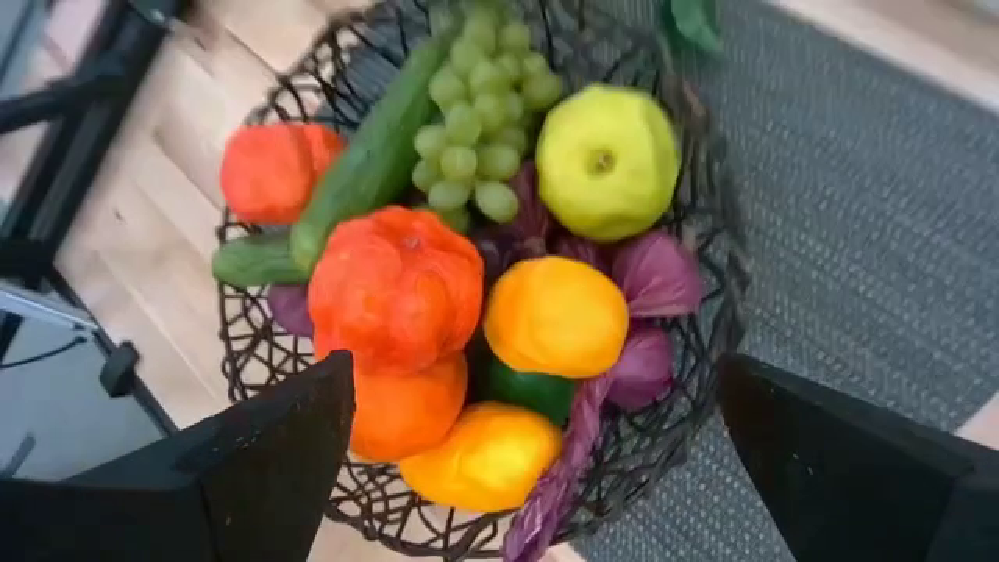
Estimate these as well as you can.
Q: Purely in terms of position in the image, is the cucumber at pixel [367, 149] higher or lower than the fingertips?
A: higher
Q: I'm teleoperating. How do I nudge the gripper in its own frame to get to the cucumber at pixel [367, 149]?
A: left by 78 millimeters, up by 30 millimeters, forward by 178 millimeters
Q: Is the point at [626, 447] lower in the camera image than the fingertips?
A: yes
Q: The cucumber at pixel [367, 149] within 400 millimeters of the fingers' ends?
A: yes
